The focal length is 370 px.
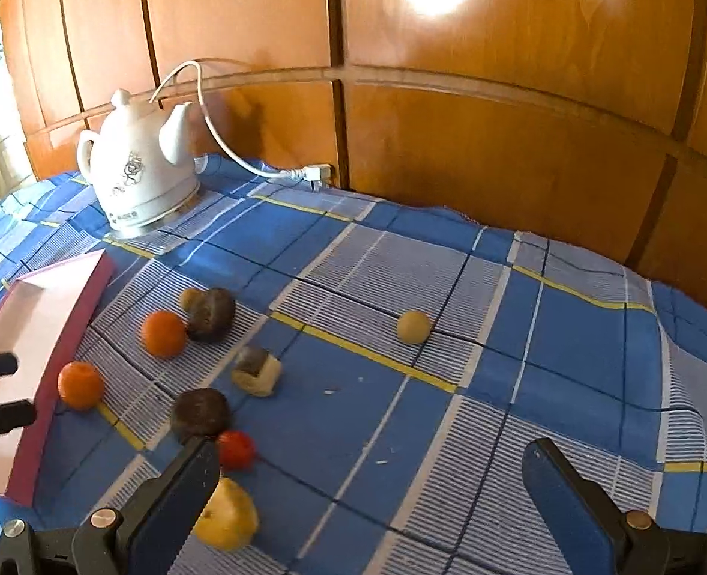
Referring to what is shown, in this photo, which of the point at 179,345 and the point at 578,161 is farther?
the point at 578,161

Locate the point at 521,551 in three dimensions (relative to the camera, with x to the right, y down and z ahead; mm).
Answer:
(96, 148, 154)

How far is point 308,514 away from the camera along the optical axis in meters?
0.18

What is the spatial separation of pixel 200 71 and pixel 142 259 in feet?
0.91

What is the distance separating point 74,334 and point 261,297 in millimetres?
197

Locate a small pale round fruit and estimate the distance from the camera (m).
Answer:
(414, 327), 0.270 m

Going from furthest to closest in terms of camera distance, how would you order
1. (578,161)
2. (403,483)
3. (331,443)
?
(578,161), (331,443), (403,483)

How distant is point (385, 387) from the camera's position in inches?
9.86

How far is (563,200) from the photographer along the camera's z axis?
1.158 ft

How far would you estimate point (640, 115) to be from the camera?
25.2cm

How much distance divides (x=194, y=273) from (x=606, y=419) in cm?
39.2

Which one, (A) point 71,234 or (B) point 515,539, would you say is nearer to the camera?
(B) point 515,539

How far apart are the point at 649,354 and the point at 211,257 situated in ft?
1.42

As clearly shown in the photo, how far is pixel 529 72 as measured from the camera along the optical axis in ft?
0.96

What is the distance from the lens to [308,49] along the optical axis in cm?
38.7

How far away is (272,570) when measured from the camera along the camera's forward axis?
157 mm

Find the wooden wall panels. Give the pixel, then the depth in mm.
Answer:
(498, 61), 301 mm

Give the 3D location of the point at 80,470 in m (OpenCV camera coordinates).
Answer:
(-0.207, 0.126, 0.193)

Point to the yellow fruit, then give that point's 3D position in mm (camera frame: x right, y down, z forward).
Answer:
[228,515], at (-62, 106, 144)

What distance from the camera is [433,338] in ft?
0.92
